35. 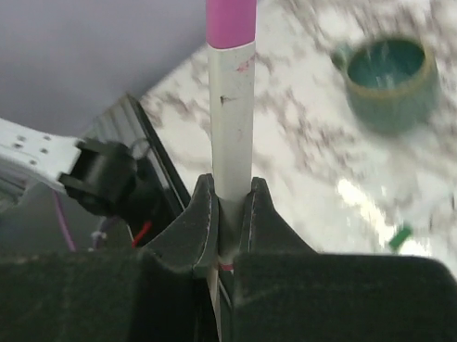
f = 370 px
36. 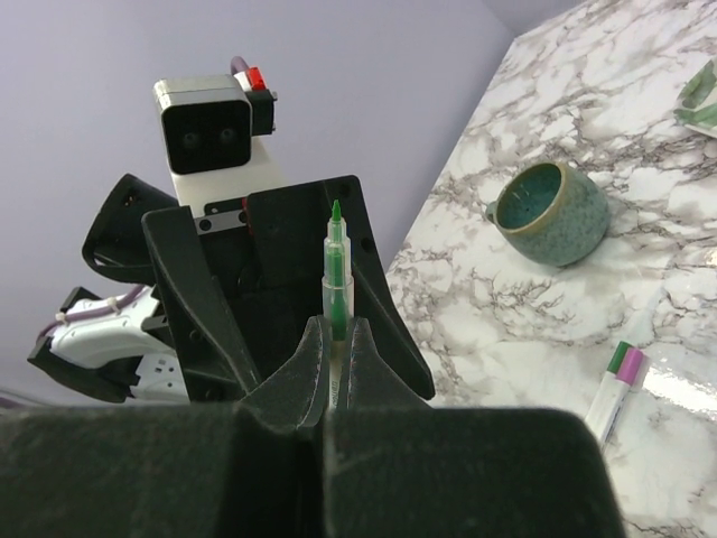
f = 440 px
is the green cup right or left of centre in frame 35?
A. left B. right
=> B. right
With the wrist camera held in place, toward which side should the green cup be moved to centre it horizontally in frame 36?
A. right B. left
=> B. left
